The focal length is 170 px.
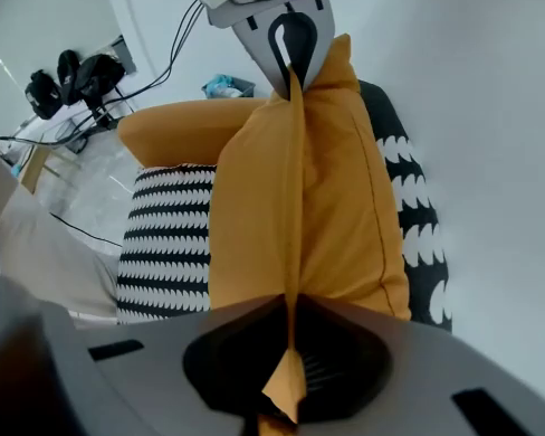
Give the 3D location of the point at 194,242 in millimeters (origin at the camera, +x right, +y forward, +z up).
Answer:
(-195, 410, -60)

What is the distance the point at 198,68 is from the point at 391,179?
110.2 centimetres

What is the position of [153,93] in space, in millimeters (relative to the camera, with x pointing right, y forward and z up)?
(-790, 838, 789)

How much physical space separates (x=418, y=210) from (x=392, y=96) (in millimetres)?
227

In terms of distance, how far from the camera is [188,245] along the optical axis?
1.337 ft

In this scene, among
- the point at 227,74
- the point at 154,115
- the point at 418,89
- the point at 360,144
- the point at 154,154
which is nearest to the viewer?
the point at 360,144

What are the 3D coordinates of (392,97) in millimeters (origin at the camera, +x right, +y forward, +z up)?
(212, 220, 220)

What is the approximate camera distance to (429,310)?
121mm

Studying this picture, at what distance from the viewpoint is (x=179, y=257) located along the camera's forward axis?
15.64 inches

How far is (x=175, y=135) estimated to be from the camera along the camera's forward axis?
1.287 ft

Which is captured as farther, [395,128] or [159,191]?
[159,191]

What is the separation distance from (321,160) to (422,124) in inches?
7.72

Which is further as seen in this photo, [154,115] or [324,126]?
[154,115]

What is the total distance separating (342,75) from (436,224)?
0.209 meters

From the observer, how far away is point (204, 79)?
2.594 feet

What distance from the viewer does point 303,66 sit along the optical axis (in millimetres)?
143

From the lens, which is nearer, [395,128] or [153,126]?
[395,128]

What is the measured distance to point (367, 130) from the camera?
0.457 ft

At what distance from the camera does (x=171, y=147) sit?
0.425 metres

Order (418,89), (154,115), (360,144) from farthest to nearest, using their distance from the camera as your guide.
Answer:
(154,115)
(418,89)
(360,144)

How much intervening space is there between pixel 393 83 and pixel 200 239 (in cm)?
53.6

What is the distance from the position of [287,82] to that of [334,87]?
5.4 cm

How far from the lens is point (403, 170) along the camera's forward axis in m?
0.176
